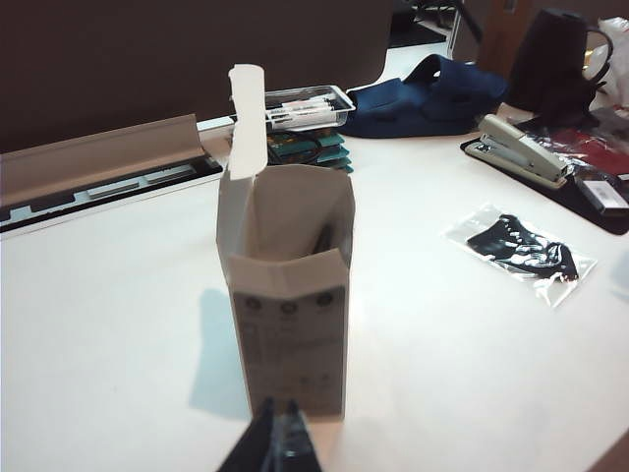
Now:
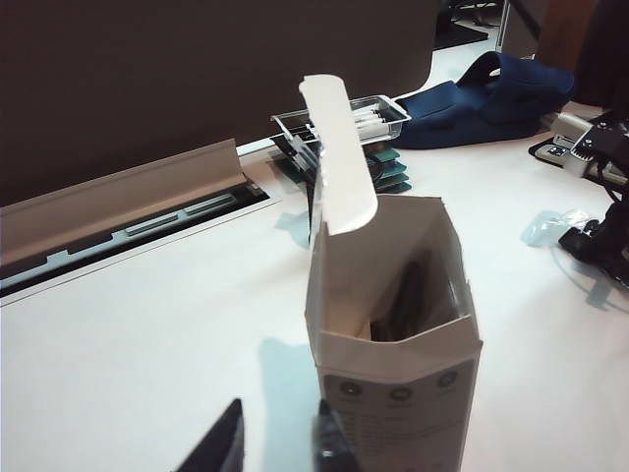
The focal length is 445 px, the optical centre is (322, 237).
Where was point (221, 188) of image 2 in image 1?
[181, 159]
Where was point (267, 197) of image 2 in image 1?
[222, 169]
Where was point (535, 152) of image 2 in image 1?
[465, 148]
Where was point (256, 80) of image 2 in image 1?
[218, 61]
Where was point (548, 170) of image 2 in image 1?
[474, 164]
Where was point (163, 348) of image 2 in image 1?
[115, 292]
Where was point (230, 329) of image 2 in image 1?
[176, 280]
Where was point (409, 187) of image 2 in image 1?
[351, 170]
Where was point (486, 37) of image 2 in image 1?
[444, 39]
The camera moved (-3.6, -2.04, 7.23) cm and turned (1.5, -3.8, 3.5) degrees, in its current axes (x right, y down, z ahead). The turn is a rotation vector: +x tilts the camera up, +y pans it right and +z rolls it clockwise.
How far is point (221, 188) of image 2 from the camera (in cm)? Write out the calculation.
In image 1: (181, 159)
Lens distortion: small
With the camera's turn undone = (181, 159) rotated by (-1.5, 3.8, -3.5) degrees = (209, 180)
Parallax in x = 209 - 221 = -12 px
Pixels from centre = 209 - 322 = -113 px
Depth = (focal length * move right - pixels from centre * move ahead) / parallax = (445 * (-3.6) - (-113) * 7.23) / (-12) = (-1602 - (-816.99)) / (-12) = -785.01 / (-12) = 65.4 cm
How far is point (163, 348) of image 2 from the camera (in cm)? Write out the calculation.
In image 1: (115, 292)
Lens distortion: small
With the camera's turn undone = (115, 292) rotated by (-1.5, 3.8, -3.5) degrees = (153, 314)
Parallax in y = 314 - 348 = -34 px
Pixels from centre = 314 - 237 = 77 px
Depth = (focal length * move down - pixels from centre * move ahead) / parallax = (445 * (-2.04) - 77 * 7.23) / (-34) = (-907.8 - 556.71) / (-34) = -1464.51 / (-34) = 43.1 cm
